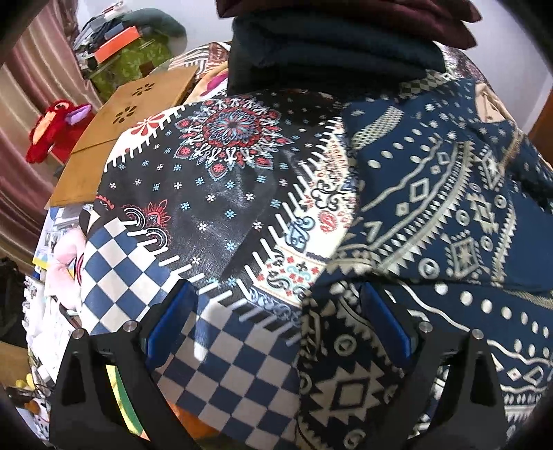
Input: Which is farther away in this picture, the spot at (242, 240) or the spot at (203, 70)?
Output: spot at (203, 70)
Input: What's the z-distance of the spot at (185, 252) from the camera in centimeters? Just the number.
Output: 12.5
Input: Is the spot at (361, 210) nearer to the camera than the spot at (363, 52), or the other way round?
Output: spot at (361, 210)
